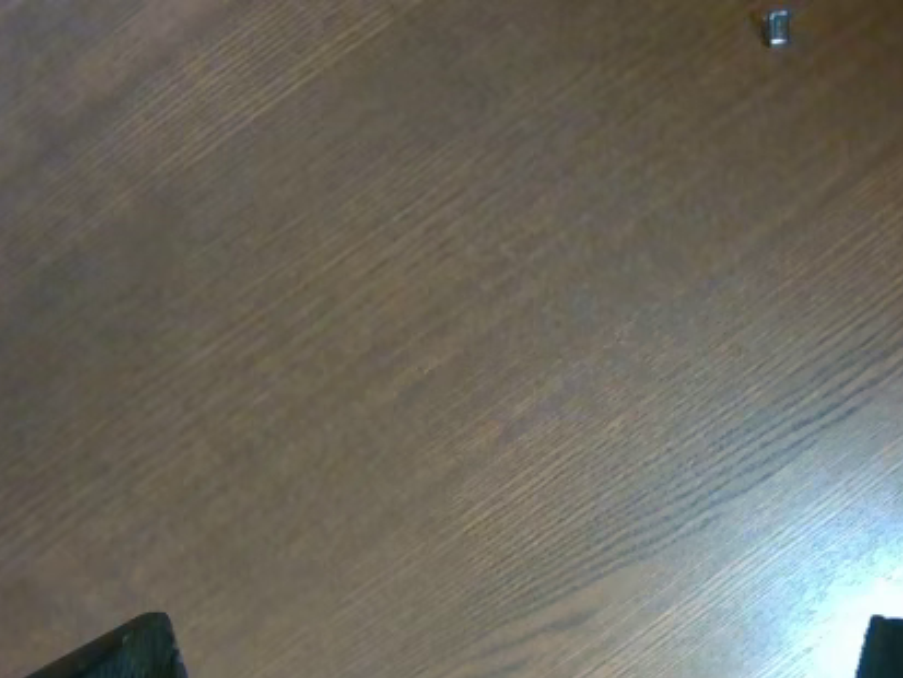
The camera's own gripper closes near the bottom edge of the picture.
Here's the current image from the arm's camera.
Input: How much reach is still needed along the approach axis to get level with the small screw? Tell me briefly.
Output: 30 cm forward.
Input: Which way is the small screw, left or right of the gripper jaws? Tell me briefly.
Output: Going by the photo, right.
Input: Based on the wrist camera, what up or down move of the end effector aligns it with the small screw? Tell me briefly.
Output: 9 cm up in the wrist view.
